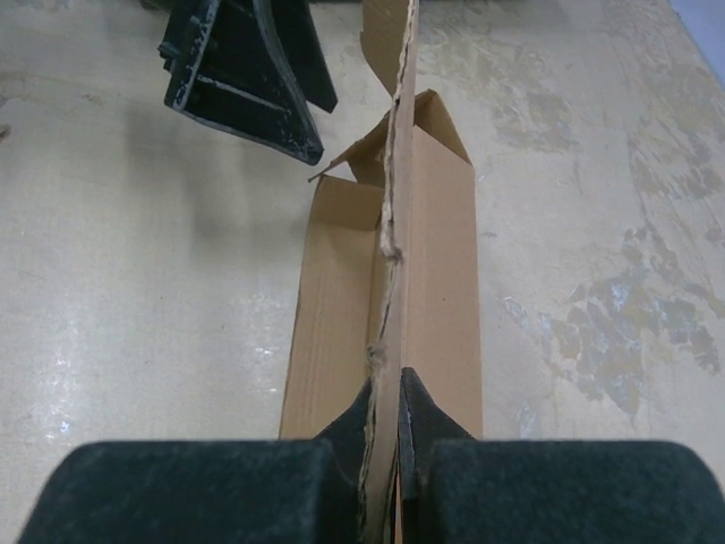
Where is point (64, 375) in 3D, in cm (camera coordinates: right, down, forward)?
(-16.2, 5.7, 27.9)

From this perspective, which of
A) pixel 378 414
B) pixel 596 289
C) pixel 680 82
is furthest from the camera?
pixel 680 82

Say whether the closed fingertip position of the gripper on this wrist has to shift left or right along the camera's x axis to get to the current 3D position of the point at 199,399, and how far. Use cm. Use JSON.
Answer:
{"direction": "left", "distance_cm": 10.1}

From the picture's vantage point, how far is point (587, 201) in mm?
397

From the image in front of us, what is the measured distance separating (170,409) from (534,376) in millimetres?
223

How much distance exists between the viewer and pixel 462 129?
41.3 cm

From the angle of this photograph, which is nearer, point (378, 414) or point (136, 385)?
point (378, 414)

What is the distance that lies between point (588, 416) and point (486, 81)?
30.7 cm

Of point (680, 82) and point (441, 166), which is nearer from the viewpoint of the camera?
point (441, 166)

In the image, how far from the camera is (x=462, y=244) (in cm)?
27.3

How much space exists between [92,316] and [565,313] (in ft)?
1.005

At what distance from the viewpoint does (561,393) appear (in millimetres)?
314

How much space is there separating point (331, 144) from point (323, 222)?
0.073 m

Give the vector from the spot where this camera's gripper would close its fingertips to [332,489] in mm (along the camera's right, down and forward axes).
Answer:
(-12, -10, -107)

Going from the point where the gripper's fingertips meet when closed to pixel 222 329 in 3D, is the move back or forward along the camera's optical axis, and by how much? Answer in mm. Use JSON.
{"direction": "forward", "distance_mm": 156}

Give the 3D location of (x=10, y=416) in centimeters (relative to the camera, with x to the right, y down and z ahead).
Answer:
(-18.1, 7.5, 26.6)

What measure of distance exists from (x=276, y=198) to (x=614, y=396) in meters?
0.269

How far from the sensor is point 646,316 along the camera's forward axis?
35.2 cm

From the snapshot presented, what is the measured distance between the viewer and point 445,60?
0.452m

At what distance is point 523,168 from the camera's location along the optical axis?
40.4 cm

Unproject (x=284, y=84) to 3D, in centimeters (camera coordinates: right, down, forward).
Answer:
(-4.1, -10.1, 27.0)

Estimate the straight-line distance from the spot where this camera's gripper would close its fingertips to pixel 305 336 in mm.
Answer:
167

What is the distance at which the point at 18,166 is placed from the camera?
335 millimetres

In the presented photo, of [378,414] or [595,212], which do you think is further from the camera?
[595,212]

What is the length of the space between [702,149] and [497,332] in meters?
0.318

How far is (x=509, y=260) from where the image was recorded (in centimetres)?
35.8

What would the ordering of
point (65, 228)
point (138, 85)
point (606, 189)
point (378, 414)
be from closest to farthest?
point (378, 414) → point (65, 228) → point (138, 85) → point (606, 189)
